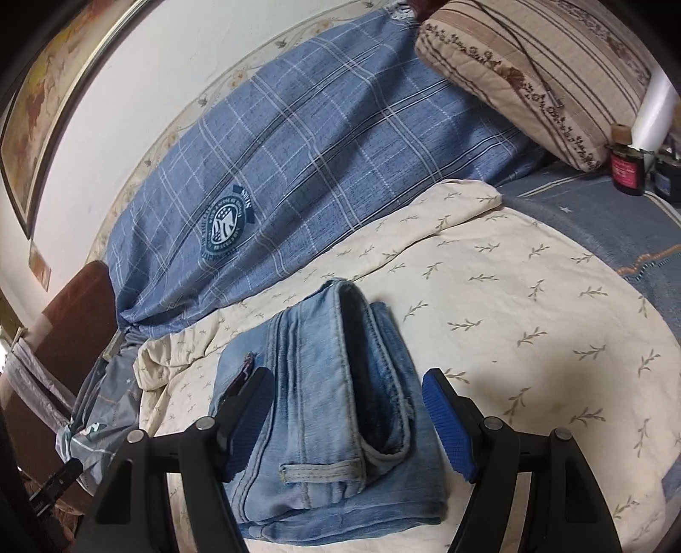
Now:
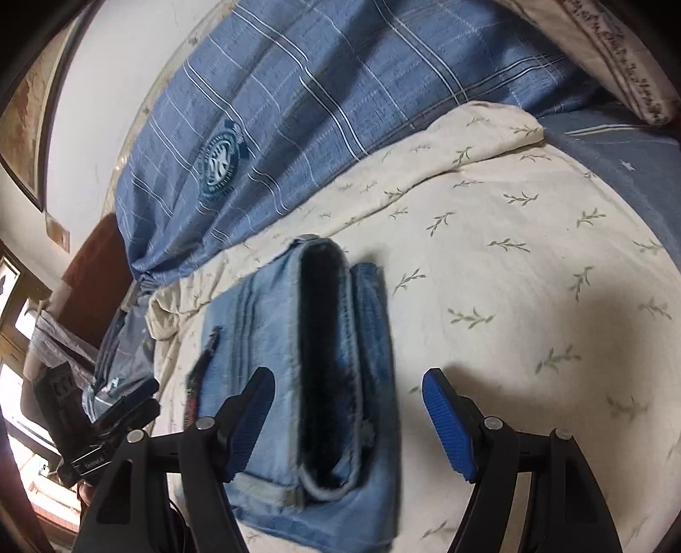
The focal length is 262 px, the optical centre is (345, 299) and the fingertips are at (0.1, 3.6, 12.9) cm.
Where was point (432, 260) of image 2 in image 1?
[430, 294]
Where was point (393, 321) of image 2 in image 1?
[407, 339]
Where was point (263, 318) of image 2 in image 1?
[305, 339]
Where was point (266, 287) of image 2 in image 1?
[306, 315]
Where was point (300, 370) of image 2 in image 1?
[349, 368]
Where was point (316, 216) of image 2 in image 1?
[319, 277]
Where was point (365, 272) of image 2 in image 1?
[380, 307]
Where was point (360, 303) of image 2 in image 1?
[381, 327]
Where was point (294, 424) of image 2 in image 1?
[350, 409]
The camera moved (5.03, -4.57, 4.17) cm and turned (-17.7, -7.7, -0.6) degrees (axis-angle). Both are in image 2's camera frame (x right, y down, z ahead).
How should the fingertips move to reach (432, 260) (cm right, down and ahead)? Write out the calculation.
Same point in image 1: (430, 294)
Lens distortion: small
Corrected for the turn = (430, 294) rotated by (17.7, 7.7, 0.6) degrees = (478, 208)
Parallax in y = 208 - 260 = -52 px
Pixels from centre = 208 - 299 = -91 px
Depth = (focal length · move down - pixels from centre · move ahead) / parallax = (262 · (-4.57) - (-91) · 4.17) / (-52) = (-1197.34 - (-379.47)) / (-52) = -817.87 / (-52) = 15.7 cm
Right of the camera ≈ 5.5 cm
Down from the camera ≈ -2.5 cm
Offset = (right, down, depth) - fingertips = (5.5, -2.5, 15.7) - (0.1, 3.6, 12.9) = (5.4, -6.1, 2.8) cm
Between the fingers? no
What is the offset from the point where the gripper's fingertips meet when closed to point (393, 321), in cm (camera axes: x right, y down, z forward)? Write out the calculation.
Same point in image 1: (407, 339)
Lens distortion: small
Corrected for the turn = (407, 339) rotated by (17.7, 7.7, 0.6) degrees = (446, 258)
Parallax in y = 258 - 321 = -63 px
Pixels from centre = 258 - 299 = -41 px
Depth = (focal length · move down - pixels from centre · move ahead) / parallax = (262 · (-4.57) - (-41) · 4.17) / (-63) = (-1197.34 - (-170.97)) / (-63) = -1026.37 / (-63) = 16.3 cm
Right of the camera = (x - centre x) · depth / focal length = (393 - 345) · 16.3 / 262 = 3.0 cm
Down from the camera = (y - centre y) · depth / focal length = (321 - 299) · 16.3 / 262 = 1.4 cm
Offset = (right, down, depth) - fingertips = (3.0, 1.4, 16.3) - (0.1, 3.6, 12.9) = (2.9, -2.2, 3.4) cm
Between the fingers? no
